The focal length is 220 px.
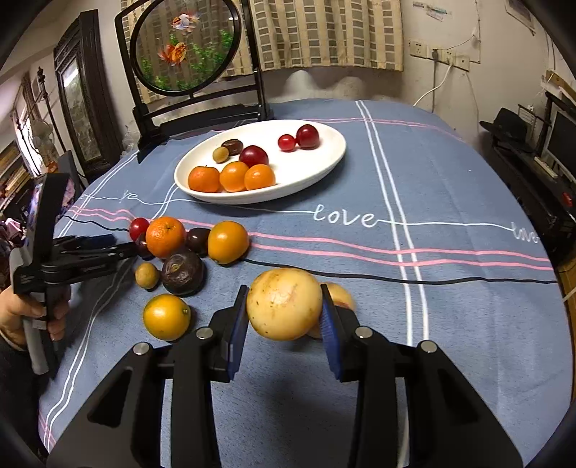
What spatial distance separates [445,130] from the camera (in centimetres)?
34.5

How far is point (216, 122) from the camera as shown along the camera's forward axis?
0.47 metres

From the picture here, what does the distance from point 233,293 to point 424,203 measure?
0.22 m

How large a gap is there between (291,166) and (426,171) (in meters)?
0.20

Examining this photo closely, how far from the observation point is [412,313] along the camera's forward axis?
5.54 inches

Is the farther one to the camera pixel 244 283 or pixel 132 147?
pixel 132 147

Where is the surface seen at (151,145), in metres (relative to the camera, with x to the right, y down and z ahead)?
(-0.373, -0.250, 0.498)

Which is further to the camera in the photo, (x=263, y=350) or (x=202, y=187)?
(x=202, y=187)

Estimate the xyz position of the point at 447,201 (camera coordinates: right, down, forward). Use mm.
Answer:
(192, -39, 209)

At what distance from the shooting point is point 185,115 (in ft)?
3.58

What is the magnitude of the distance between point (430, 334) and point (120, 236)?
369mm

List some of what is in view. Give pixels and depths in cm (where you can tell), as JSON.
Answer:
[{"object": "white oval dish", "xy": [324, 164]}, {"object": "pale yellow round fruit", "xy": [284, 304], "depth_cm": 9.1}, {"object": "bench", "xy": [449, 172], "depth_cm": 24.3}]

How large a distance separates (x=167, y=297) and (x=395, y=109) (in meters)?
0.58

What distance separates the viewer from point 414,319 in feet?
0.45

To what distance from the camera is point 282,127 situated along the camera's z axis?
1.235ft

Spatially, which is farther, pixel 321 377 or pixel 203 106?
pixel 203 106

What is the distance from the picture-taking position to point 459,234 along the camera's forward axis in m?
0.17

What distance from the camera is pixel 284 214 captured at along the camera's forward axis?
0.24 metres
